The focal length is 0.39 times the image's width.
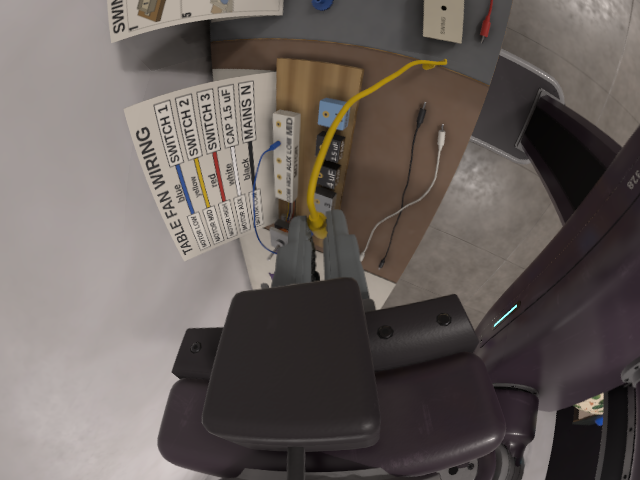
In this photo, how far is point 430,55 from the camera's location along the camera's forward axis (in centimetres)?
29.1

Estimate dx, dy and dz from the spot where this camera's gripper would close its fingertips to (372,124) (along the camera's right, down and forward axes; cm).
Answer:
(9.7, -21.0, 26.5)

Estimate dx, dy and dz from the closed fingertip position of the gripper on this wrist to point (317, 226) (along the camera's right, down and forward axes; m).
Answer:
(-0.002, -0.002, -0.017)

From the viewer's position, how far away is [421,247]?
1584 mm

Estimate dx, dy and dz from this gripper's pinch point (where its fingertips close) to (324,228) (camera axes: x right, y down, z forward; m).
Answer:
(0.002, -0.001, -0.014)

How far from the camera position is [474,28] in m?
0.23

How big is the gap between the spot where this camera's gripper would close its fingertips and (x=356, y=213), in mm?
444

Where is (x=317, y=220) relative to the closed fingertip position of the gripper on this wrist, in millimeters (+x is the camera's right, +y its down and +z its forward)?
(-2, -5, -24)

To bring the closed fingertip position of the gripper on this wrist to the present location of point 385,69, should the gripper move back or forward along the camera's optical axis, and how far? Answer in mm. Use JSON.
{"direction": "forward", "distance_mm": 182}

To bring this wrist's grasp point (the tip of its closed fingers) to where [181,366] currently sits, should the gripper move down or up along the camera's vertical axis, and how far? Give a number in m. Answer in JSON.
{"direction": "down", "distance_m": 0.046}

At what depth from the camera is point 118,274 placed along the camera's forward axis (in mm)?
453

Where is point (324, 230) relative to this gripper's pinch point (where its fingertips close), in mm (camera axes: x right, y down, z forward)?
(2, 0, -10)

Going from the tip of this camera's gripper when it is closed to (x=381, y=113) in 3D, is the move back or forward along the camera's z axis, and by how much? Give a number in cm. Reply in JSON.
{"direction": "forward", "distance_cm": 24.2}

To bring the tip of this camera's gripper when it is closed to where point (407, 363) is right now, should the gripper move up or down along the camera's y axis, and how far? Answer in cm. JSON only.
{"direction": "down", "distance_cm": 3.8}

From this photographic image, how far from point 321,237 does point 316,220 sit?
32mm

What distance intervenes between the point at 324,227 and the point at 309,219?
0.01m

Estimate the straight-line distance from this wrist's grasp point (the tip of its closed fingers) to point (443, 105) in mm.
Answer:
351

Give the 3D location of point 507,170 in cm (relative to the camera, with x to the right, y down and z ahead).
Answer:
(95.1, -35.2, 98.0)

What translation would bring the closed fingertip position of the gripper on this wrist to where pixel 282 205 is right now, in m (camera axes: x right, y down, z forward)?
(-0.101, -0.088, 0.504)
